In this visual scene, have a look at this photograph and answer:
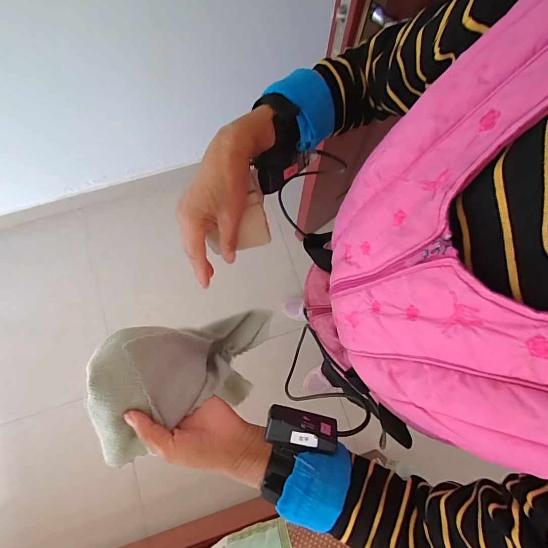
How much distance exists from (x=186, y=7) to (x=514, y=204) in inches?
42.11

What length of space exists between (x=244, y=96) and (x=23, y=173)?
33.54 inches

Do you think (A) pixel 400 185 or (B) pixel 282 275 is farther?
(B) pixel 282 275

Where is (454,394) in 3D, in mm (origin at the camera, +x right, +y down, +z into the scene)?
(109, 73, 210)

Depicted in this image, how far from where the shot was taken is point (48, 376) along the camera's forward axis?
1.468 m

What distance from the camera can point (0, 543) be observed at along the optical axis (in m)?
1.394

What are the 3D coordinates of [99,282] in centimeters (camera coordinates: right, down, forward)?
(-68.2, 3.5, 135.7)

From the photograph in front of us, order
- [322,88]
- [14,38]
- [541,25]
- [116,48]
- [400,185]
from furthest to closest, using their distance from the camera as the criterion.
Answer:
[116,48] > [14,38] > [322,88] > [400,185] > [541,25]

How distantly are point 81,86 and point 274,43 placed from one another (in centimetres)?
64.2

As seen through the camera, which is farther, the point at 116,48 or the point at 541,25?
the point at 116,48

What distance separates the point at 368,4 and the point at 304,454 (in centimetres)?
63.7

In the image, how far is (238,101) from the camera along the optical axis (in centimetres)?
134.8

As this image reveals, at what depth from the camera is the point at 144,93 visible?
1158 millimetres

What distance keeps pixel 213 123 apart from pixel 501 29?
131.2cm

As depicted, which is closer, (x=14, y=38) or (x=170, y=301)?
(x=14, y=38)

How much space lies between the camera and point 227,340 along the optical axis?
54.2 cm

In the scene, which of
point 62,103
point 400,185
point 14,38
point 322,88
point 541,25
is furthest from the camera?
point 62,103

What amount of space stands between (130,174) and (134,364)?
4.164 ft

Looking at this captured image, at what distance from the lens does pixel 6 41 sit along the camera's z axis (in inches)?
34.02

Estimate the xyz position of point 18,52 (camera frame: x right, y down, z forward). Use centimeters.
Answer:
(-66.4, -57.7, 90.4)

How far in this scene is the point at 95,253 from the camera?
1.438 meters

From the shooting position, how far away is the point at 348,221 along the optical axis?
334 mm

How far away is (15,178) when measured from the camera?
1244 mm
